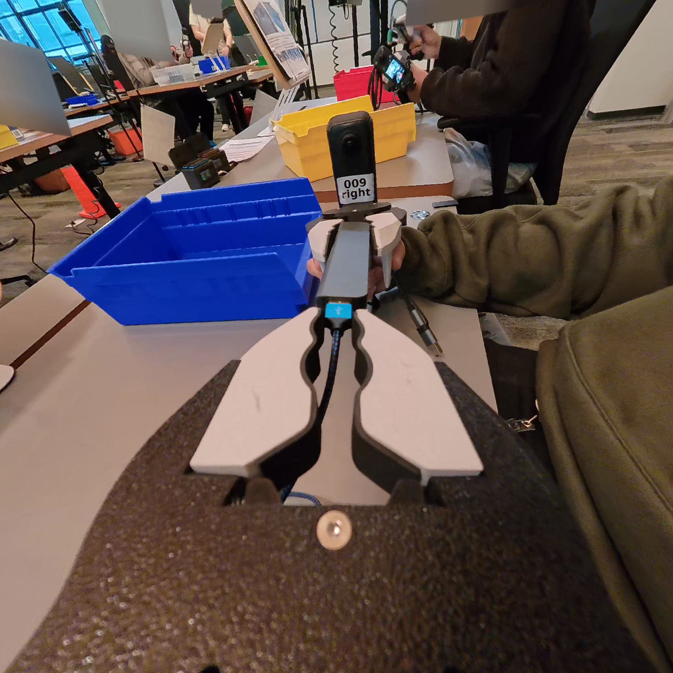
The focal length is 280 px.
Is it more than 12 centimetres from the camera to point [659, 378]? yes
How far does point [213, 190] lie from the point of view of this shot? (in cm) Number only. 44.4
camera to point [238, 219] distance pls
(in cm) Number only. 47.2
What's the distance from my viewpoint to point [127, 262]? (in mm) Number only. 425
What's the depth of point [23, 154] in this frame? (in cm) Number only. 129.0
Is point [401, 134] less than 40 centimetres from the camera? no
